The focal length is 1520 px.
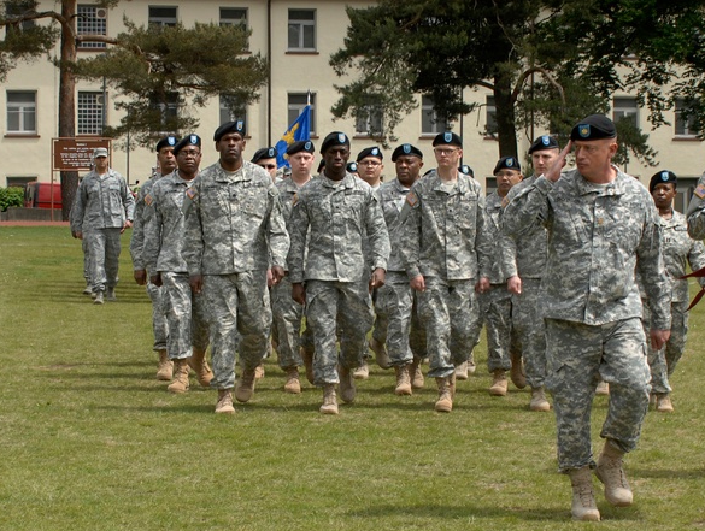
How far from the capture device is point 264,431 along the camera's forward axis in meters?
10.6

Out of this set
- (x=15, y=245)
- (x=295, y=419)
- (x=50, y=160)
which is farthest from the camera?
(x=50, y=160)

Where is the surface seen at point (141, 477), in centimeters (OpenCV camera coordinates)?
(-122, 123, 876)

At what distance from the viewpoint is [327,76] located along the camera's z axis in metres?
65.6

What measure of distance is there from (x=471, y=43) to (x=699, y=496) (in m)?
44.0

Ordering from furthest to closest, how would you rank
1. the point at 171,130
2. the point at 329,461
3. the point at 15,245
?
the point at 171,130, the point at 15,245, the point at 329,461

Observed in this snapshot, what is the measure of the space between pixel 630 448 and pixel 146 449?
10.9 feet

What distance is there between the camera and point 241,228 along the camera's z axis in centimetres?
1145

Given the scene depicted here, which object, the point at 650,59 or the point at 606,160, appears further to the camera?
the point at 650,59

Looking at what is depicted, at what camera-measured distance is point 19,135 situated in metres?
64.1

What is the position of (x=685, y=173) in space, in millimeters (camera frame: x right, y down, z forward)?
(14364, -3960, 66995)

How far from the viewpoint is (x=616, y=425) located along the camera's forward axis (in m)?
7.90

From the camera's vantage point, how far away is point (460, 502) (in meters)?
8.23

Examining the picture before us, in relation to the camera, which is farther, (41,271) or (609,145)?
(41,271)

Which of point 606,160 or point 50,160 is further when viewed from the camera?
point 50,160

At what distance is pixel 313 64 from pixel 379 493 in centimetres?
5786

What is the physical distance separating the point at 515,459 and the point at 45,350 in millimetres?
7037

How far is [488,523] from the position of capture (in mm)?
7710

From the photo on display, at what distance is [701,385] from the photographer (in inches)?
529

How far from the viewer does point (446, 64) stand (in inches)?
2048

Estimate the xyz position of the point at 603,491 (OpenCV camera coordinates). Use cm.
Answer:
(137, 124, 846)

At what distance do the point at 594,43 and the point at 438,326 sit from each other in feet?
133

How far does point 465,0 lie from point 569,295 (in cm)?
4412
